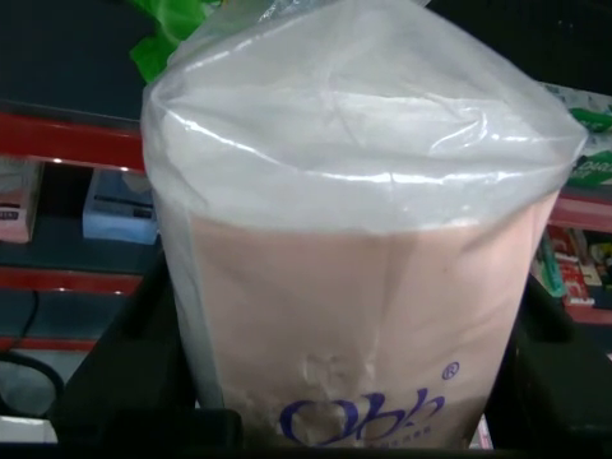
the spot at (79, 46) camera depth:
363 mm.
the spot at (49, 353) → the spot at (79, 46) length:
899 mm.
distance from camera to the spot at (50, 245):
684 mm.
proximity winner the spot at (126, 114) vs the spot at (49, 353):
The spot at (126, 114).
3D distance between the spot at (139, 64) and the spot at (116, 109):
46 mm.
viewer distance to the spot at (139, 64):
359 mm.
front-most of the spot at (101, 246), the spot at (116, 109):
The spot at (116, 109).
